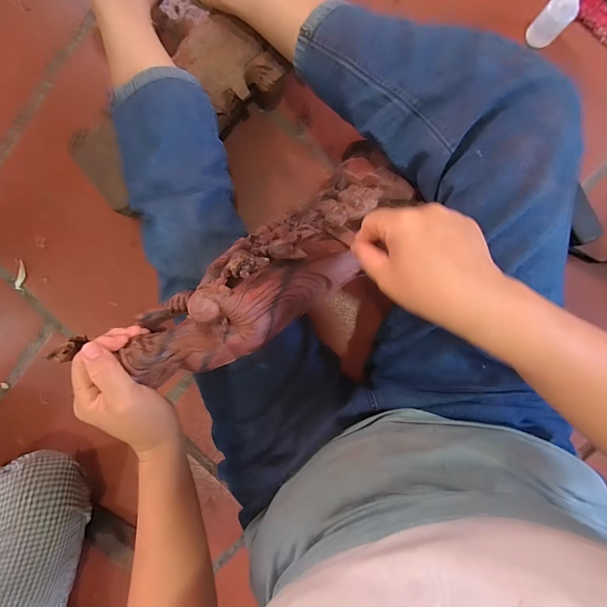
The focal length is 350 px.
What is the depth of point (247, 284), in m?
0.31
